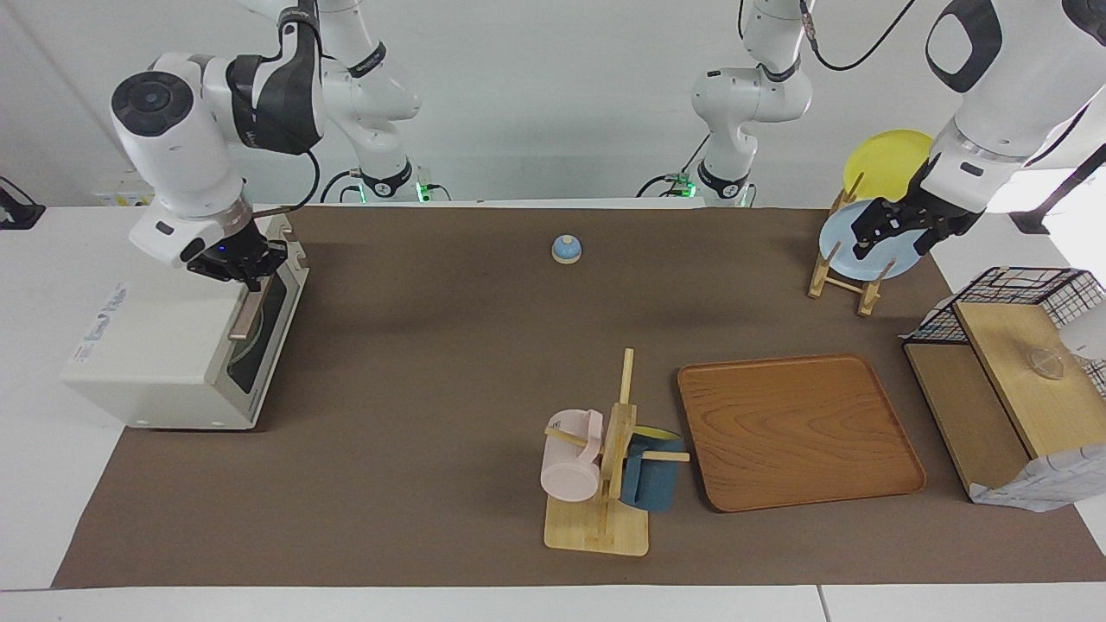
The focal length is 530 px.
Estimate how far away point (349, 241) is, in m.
1.173
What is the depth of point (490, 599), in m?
0.772
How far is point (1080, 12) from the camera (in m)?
0.458
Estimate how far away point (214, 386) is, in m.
0.777
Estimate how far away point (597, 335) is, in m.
1.043
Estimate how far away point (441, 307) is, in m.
1.074
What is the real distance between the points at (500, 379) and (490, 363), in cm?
3.9
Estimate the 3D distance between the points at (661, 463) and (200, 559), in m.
0.700
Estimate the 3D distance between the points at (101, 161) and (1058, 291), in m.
2.602
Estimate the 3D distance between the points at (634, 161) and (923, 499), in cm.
139.6
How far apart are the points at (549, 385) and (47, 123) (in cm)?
190.4
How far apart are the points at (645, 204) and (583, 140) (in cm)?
68.1
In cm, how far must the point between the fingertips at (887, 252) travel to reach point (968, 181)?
21.3
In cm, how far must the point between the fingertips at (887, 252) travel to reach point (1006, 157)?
22.0
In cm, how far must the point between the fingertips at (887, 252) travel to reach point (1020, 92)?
28.1
